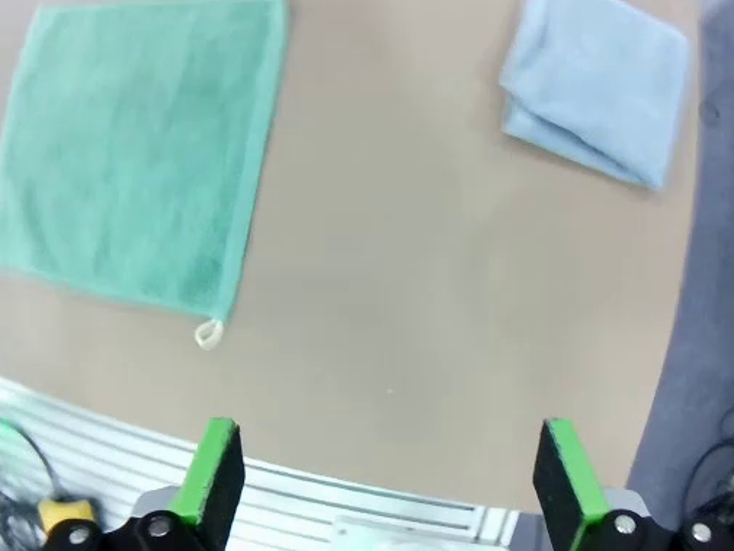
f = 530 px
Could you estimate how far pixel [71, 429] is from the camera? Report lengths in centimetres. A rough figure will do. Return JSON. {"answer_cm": 68}
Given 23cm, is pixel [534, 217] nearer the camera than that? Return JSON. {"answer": false}
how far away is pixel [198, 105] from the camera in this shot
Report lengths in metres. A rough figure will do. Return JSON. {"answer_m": 0.49}
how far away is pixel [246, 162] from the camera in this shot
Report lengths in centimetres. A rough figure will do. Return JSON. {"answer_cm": 49}
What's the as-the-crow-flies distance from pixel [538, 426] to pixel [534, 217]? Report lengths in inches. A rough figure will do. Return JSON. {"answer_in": 8}
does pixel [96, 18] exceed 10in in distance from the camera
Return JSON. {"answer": true}
